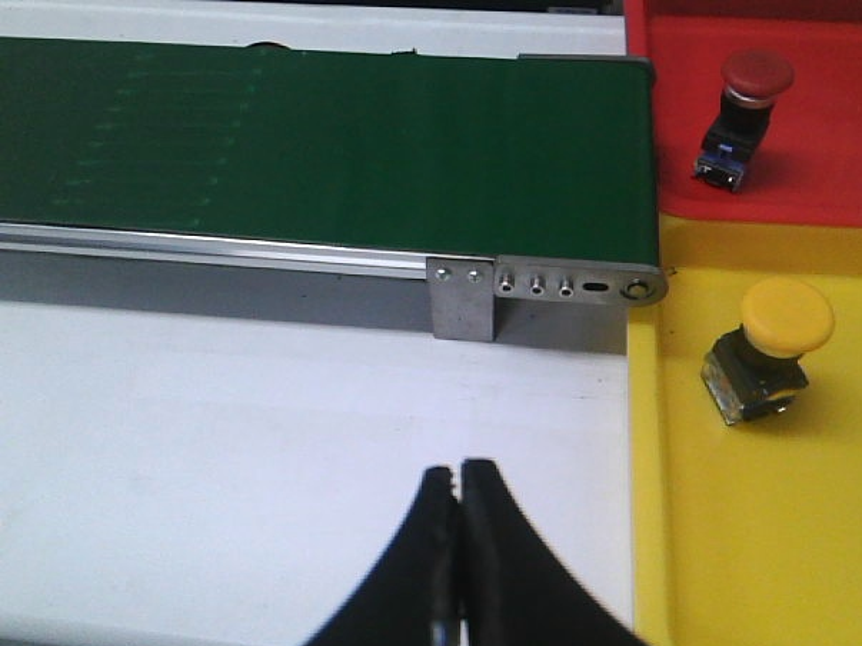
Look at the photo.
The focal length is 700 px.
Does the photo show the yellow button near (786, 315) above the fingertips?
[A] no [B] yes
B
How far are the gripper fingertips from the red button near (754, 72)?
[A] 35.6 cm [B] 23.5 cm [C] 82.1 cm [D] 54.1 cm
A
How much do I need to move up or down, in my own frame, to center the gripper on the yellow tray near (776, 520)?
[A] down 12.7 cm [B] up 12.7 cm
A
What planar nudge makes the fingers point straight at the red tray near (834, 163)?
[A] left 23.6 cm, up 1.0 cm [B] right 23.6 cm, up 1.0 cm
B
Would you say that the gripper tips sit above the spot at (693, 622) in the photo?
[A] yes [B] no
A
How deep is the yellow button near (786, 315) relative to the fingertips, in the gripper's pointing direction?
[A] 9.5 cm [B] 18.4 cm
B
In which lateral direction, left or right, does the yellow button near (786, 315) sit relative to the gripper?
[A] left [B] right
B
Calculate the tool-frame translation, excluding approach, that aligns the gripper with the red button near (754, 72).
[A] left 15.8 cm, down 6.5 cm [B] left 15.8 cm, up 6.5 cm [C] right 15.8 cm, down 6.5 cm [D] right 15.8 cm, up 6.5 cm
D
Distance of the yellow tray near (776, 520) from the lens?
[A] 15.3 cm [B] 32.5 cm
B
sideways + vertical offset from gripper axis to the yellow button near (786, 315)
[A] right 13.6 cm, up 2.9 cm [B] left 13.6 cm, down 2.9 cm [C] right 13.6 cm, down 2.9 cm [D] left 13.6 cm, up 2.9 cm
C
